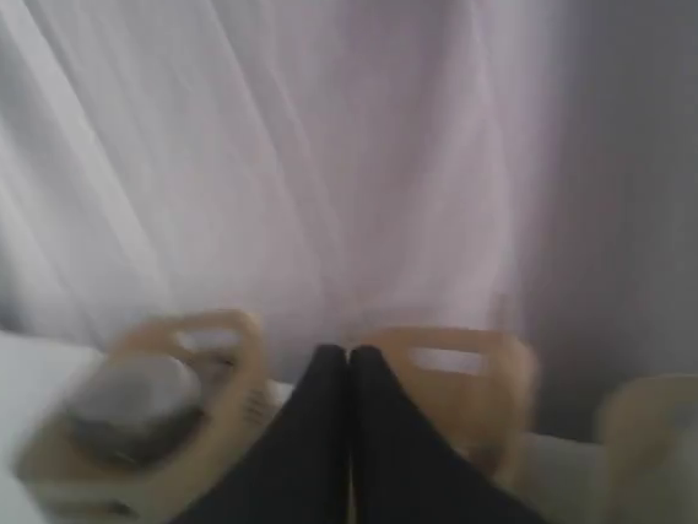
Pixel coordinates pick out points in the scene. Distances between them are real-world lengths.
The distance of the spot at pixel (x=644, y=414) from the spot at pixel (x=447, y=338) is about 17 cm.
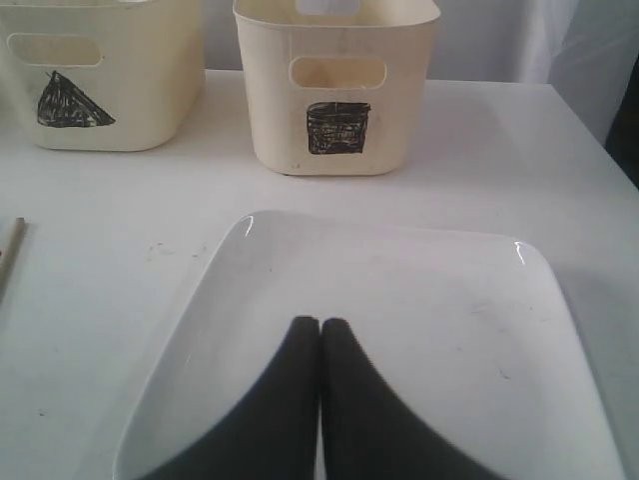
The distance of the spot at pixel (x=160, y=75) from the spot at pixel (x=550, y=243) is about 40 cm.
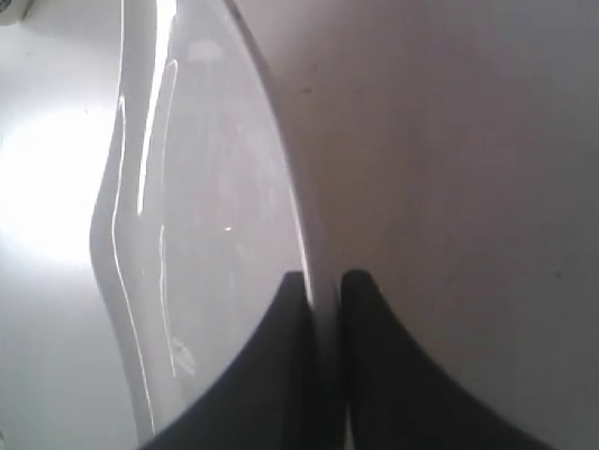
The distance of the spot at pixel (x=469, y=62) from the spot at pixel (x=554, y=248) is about 7 cm.
